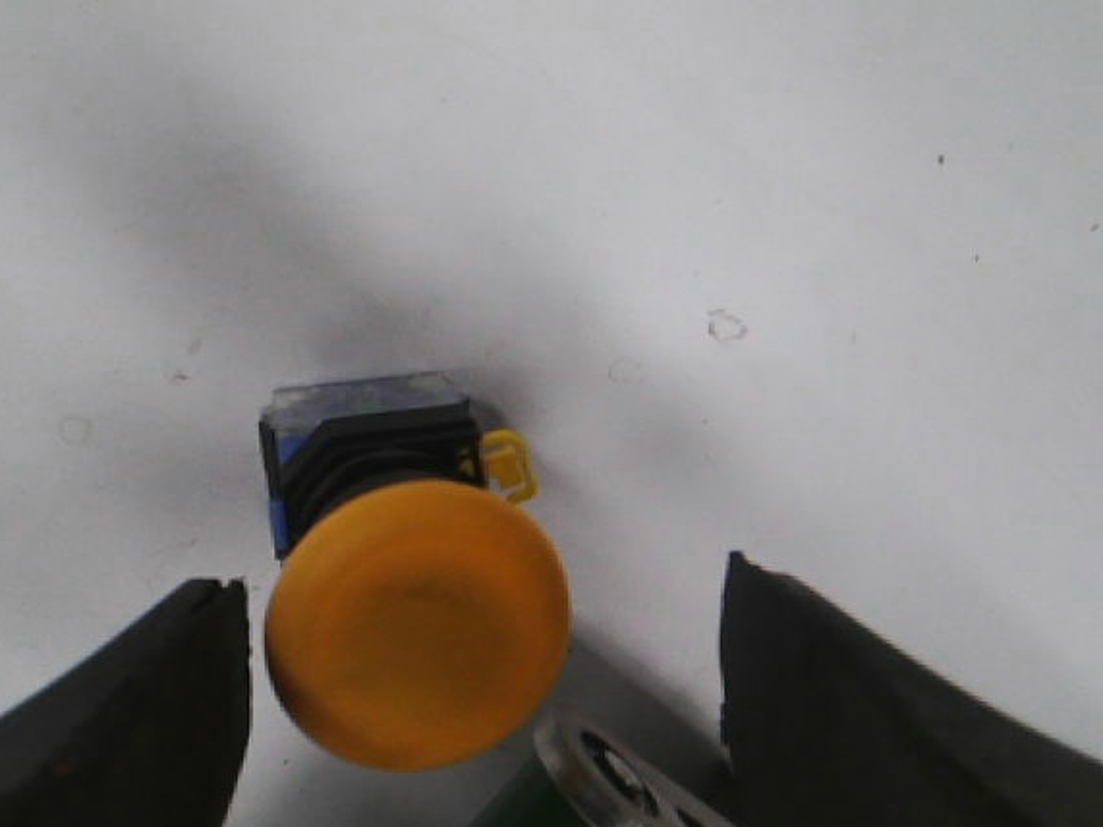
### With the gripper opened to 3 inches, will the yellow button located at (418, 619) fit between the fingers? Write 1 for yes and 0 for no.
1

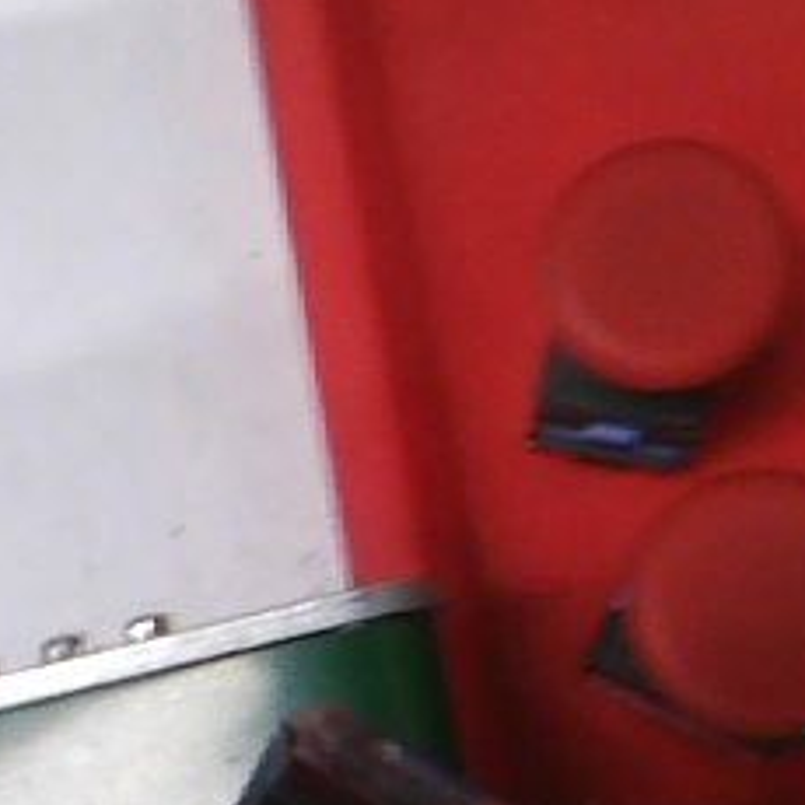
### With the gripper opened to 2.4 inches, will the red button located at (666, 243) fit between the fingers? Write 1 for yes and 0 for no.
1

